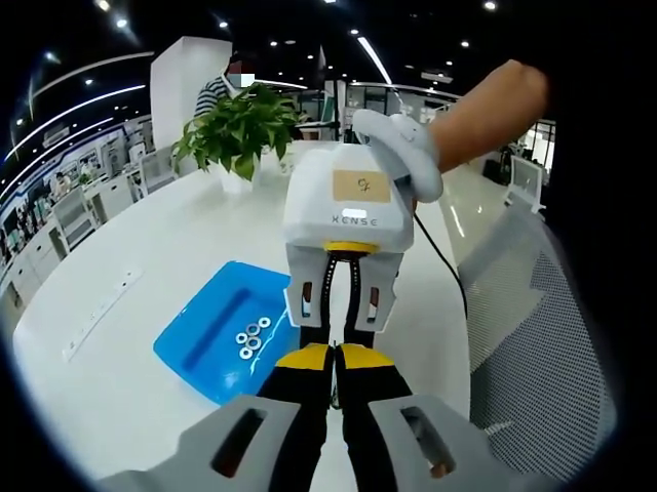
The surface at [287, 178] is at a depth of 75.0 cm.
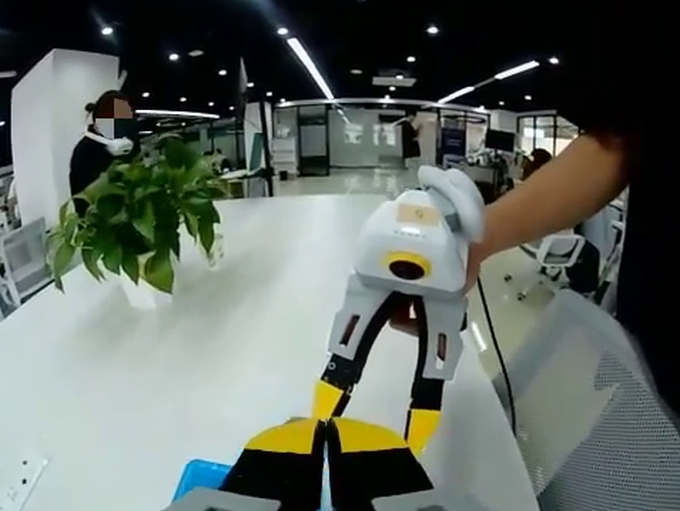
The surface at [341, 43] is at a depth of 371.1 cm.
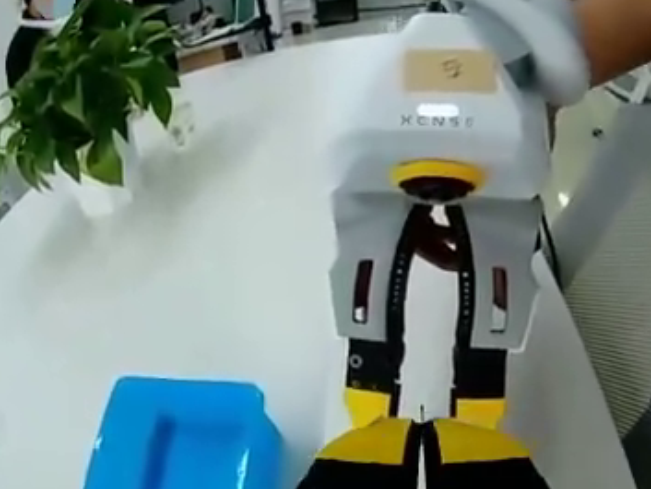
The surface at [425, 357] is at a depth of 27.1 cm.
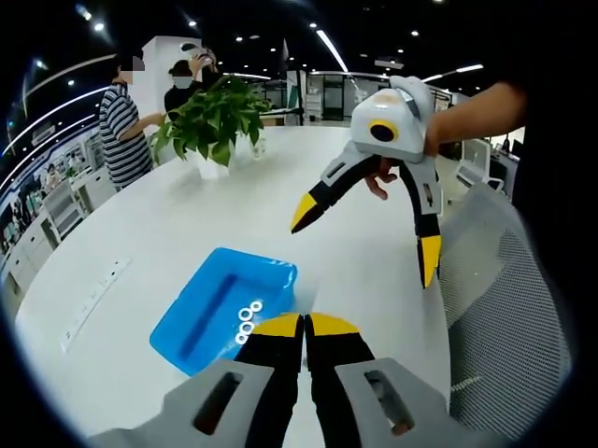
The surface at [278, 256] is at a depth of 32.3 cm.
